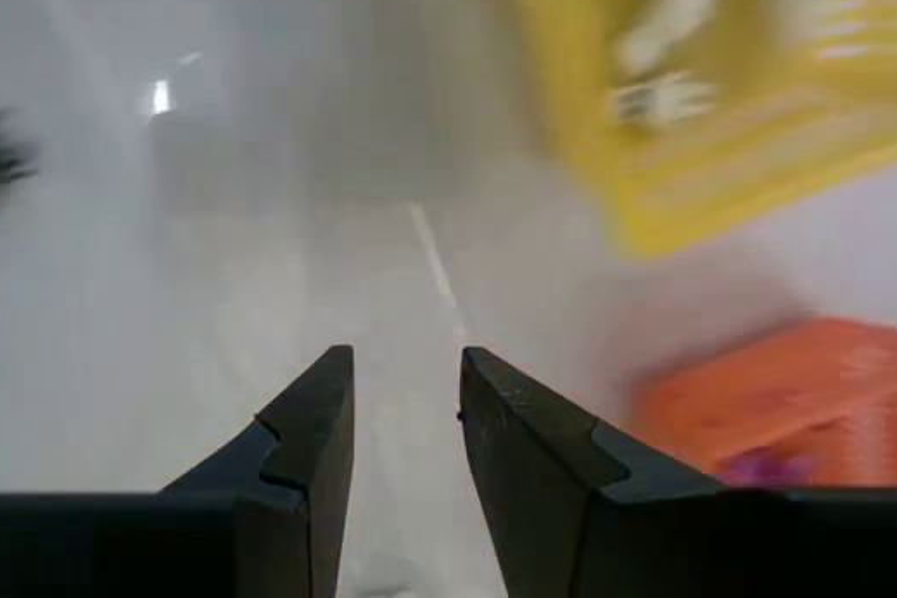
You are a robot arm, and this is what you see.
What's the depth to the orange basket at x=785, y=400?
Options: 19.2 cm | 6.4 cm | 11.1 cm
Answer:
19.2 cm
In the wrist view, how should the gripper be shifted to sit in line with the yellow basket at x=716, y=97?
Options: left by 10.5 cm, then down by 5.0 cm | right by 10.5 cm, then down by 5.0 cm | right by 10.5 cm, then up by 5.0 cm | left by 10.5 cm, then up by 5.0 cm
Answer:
right by 10.5 cm, then up by 5.0 cm
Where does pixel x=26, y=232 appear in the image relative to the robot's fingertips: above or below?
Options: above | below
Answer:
above
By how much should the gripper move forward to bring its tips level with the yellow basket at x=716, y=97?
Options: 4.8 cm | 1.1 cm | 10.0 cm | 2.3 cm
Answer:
10.0 cm
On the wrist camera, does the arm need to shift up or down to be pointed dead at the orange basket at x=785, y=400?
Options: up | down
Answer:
down
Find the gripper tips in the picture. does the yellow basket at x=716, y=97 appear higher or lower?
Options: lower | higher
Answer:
higher
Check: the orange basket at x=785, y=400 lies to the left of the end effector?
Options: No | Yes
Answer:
No
